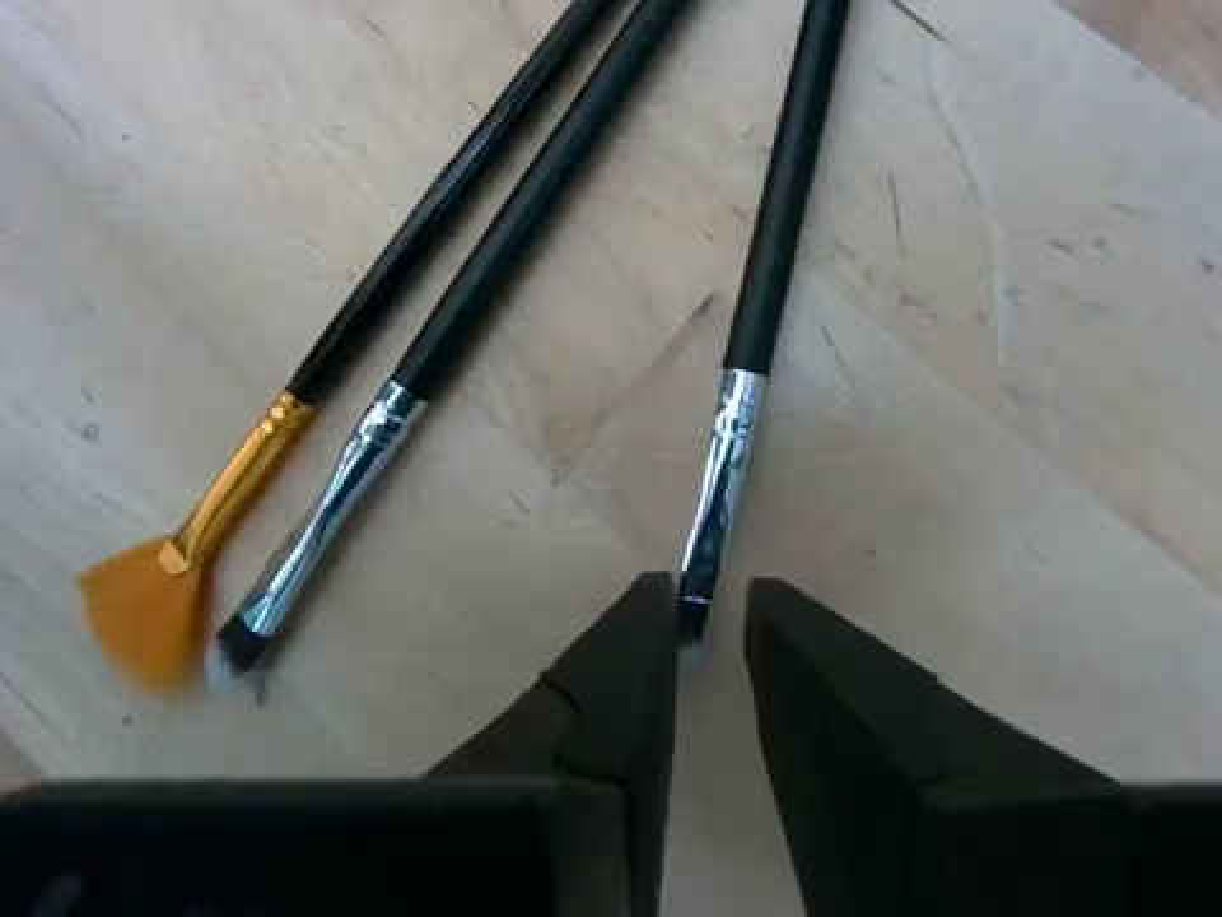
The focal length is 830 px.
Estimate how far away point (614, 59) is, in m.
0.12
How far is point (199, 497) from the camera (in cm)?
12.6
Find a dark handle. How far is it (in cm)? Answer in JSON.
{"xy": [423, 230], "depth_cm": 11.9}
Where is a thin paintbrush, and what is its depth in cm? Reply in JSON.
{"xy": [469, 304], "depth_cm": 11.7}
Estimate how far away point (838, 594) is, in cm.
11.1
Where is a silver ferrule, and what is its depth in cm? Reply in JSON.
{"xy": [390, 416], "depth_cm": 11.8}
